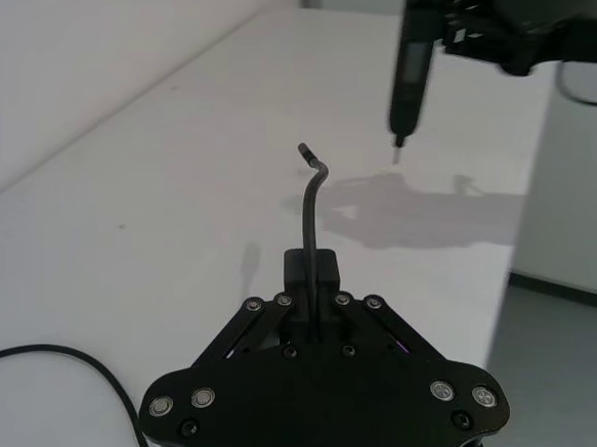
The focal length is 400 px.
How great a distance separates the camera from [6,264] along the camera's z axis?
355 mm

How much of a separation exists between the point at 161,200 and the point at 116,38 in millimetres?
243

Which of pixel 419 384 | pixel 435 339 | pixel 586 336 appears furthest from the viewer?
pixel 586 336

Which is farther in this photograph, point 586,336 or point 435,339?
point 586,336

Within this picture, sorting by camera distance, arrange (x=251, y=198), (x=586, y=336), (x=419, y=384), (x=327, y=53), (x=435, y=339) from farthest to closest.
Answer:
(x=586, y=336) > (x=327, y=53) > (x=251, y=198) > (x=435, y=339) > (x=419, y=384)

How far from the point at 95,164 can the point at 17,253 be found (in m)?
0.13

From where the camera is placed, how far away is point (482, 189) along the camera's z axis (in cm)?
37.3

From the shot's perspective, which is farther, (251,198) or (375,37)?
(375,37)

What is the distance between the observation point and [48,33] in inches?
16.63

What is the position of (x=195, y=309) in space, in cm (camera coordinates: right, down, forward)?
(-7.8, 6.5, 30.3)

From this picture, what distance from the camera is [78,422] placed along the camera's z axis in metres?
0.25

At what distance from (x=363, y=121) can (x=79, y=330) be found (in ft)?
1.16

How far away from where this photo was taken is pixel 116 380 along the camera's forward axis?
265 mm

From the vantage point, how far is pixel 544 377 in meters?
0.89

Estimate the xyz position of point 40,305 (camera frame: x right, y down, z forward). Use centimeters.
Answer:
(-20.7, 6.6, 31.8)

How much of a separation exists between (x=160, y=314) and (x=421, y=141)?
310mm

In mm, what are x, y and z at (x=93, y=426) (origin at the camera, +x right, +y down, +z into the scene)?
(-127, 126, 245)

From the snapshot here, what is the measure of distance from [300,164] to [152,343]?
223 mm

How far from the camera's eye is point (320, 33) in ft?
2.25

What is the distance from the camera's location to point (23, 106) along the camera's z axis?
0.42 metres

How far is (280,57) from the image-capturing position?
61.0 cm

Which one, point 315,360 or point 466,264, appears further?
point 466,264

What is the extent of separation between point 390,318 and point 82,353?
0.24 metres
